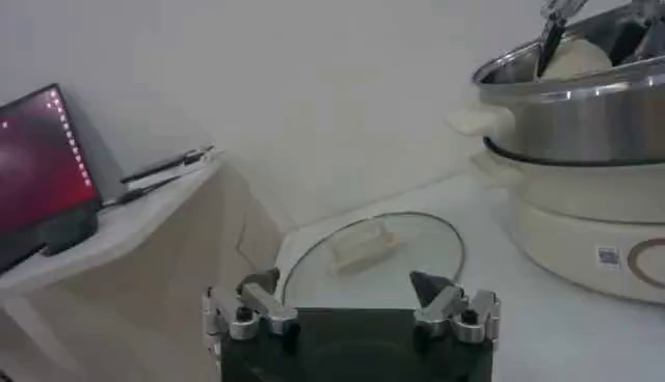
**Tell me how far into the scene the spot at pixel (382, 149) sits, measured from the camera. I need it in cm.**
68.0 cm

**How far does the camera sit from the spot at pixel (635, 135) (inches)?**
9.3 in

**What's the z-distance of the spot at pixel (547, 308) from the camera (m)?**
0.345 m

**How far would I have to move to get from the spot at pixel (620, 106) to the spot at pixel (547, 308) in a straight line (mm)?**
212 mm

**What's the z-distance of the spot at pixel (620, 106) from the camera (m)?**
0.232 m

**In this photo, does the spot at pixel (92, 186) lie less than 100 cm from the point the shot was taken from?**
Yes

